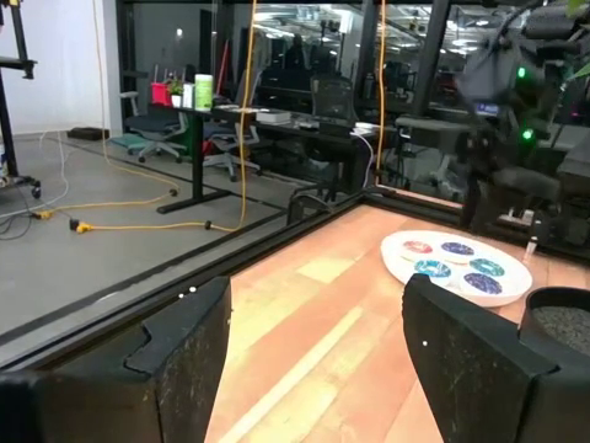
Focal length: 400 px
Estimate the extra distance from the camera to the point at <23, 177> compared with the point at <380, 358>. 2.5 metres
What's the camera depth reading for the point at <240, 212>? 3.2 metres
the point at <95, 214> or the point at <237, 187> nearer to camera the point at <95, 214>
